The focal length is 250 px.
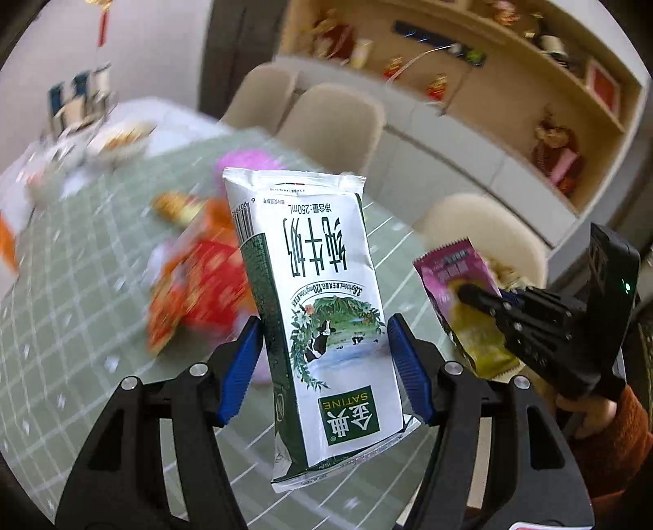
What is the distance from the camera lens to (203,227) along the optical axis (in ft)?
0.842

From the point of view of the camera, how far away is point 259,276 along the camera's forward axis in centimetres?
10.7

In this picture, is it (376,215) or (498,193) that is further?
(498,193)

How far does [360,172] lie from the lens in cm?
88.2

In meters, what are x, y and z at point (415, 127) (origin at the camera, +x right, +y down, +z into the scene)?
(0.372, -0.543, 0.872)

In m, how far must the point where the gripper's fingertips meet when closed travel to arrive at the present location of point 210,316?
0.117

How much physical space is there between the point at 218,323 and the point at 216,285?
3.4cm

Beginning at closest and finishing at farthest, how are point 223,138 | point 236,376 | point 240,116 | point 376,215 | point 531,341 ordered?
1. point 236,376
2. point 531,341
3. point 376,215
4. point 223,138
5. point 240,116

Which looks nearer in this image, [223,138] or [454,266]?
[454,266]

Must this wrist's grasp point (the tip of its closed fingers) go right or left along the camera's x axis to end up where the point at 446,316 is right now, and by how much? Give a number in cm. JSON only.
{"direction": "right", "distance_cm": 10.5}

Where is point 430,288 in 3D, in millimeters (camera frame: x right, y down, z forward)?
(91, 24, 200)

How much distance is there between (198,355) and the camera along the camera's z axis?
0.221m

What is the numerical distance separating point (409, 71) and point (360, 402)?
1378 mm

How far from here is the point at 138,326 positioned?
0.705ft

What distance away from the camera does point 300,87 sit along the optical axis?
1.048 metres

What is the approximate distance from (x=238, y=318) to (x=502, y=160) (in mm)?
1012

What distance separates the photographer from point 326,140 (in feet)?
2.951

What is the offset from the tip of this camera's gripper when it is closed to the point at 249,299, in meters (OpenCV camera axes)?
(-0.068, 0.001, 0.089)

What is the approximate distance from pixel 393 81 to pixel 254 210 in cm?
130.9

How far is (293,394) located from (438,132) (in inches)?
40.88

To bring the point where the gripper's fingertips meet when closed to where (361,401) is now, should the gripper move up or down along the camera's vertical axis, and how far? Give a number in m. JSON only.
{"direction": "down", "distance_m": 0.026}

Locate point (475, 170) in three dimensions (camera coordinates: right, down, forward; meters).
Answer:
(0.599, -0.357, 0.817)

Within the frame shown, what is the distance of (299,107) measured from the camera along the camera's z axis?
0.884 meters

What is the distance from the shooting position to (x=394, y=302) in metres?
0.333

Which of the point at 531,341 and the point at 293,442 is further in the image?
the point at 531,341

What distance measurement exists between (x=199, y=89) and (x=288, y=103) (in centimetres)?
113.1

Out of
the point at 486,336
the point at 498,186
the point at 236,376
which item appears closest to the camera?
the point at 236,376
